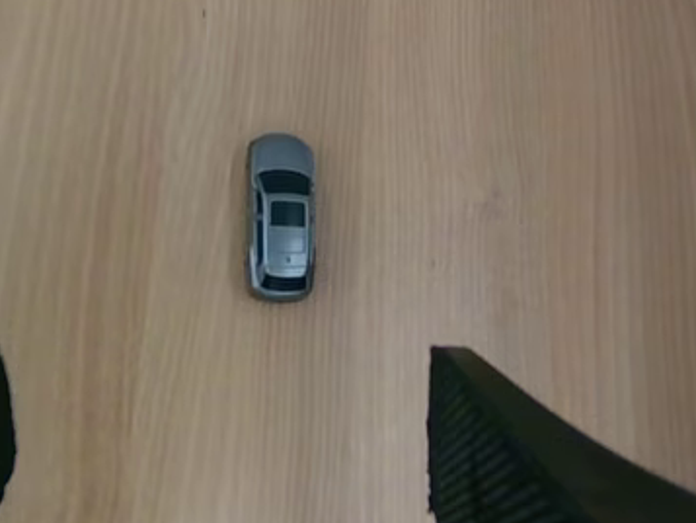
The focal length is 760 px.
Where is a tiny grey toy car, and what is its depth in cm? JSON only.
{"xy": [281, 160], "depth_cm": 30.0}
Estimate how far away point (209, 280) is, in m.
0.300
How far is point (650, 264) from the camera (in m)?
0.341
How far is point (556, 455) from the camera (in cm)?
7.8
